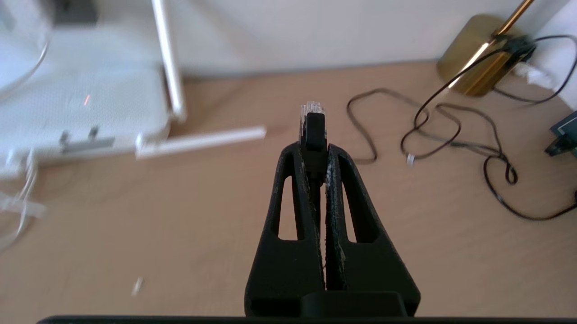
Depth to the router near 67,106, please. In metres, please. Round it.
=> 0.37 metres
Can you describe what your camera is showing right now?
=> My black gripper is in front of a tan surface with a white device with antennas on the left, a tangled black cable on the right, and a gold-coloured base near a pale wall.
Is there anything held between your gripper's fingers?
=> No, I can't see anything held between my gripper's fingers.
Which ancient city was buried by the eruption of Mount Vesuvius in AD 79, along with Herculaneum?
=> Pompeii was buried by that eruption along with Herculaneum.
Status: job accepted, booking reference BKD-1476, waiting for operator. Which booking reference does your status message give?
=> The booking reference is BKD-1476.
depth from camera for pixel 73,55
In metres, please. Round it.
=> 0.38 metres
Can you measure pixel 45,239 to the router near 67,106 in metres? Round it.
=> 0.16 metres
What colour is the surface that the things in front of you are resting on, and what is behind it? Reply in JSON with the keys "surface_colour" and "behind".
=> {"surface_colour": "tan", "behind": "pale wall"}
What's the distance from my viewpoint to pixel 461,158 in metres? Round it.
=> 0.50 metres
